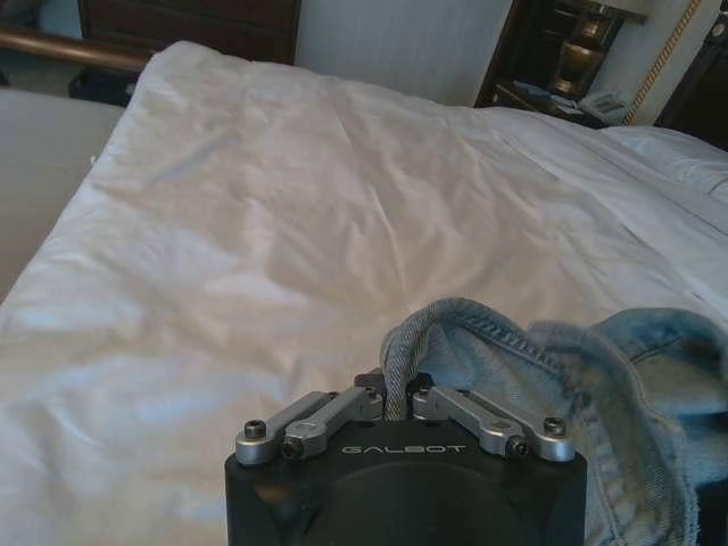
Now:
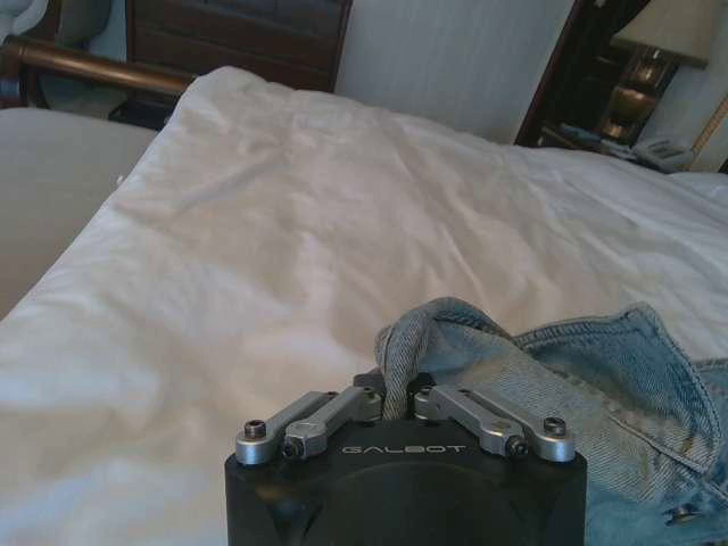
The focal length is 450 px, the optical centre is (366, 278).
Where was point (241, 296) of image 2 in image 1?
[200, 251]
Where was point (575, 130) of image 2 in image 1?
[526, 87]
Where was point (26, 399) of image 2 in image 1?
[52, 323]
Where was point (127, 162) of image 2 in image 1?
[96, 139]
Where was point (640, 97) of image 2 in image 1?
[587, 52]
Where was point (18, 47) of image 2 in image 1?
out of view
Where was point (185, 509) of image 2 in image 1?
[165, 381]
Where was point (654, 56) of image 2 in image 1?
[600, 11]
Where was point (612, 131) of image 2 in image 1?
[562, 86]
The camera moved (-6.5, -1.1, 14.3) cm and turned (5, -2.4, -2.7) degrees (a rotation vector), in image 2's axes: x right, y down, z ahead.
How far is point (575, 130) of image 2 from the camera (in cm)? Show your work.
Same point in image 1: (526, 87)
Lens distortion: small
Corrected for the turn = (526, 87) rotated by (-5, 2.4, 2.7) degrees = (550, 137)
Parallax in x = 550 - 575 = -25 px
Pixels from centre = 550 - 366 = 184 px
Depth = (focal length · move right - pixels from centre · move ahead) / parallax = (450 · (-6.5) - 184 · 14.3) / (-25) = (-2925 - 2631.2) / (-25) = -5556.2 / (-25) = 222.2 cm
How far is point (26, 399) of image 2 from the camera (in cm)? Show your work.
Same point in image 1: (52, 323)
Lens distortion: small
Corrected for the turn = (52, 323) rotated by (-5, 2.4, 2.7) degrees = (73, 347)
Parallax in y = 347 - 399 = -52 px
Pixels from centre = 347 - 278 = 69 px
Depth = (focal length · move down - pixels from centre · move ahead) / parallax = (450 · (-1.1) - 69 · 14.3) / (-52) = (-495 - 986.7) / (-52) = -1481.7 / (-52) = 28.5 cm
